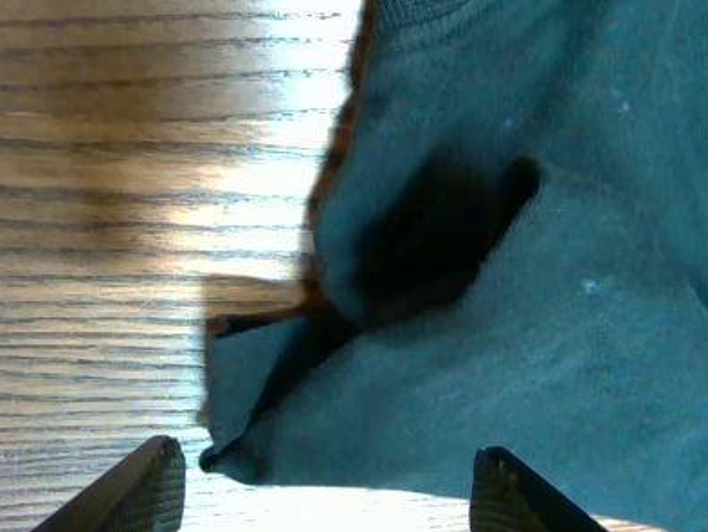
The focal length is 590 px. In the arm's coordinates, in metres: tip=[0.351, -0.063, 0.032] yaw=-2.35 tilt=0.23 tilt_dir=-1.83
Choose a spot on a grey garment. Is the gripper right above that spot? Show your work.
Grey garment: pixel (656, 339)
Going straight down, the gripper lands at: (293, 352)
Error right in the picture ≈ 0.093 m
Error up in the picture ≈ -0.005 m, after correcting for the viewing angle (in raw pixels, the point is above the landing spot)
Picture right, in the arm's axes = (cos(yaw), sin(yaw)) = (cos(-2.35), sin(-2.35)) = (-0.703, -0.711)
Picture up, in the arm's axes = (-sin(yaw), cos(yaw)) = (0.711, -0.703)
Move = error right · picture right + error up · picture up = 0.093 · (-0.703, -0.711) + (-0.005) · (0.711, -0.703) = (-0.069, -0.063) m
Goal = tip + move = (0.351, -0.063) + (-0.069, -0.063) = (0.282, -0.126) m
Length of the move = √((-0.069)² + (-0.063)²) = 0.093 m
Lined up (within 0.02 m)? 0.093 ≥ 0.02, so no
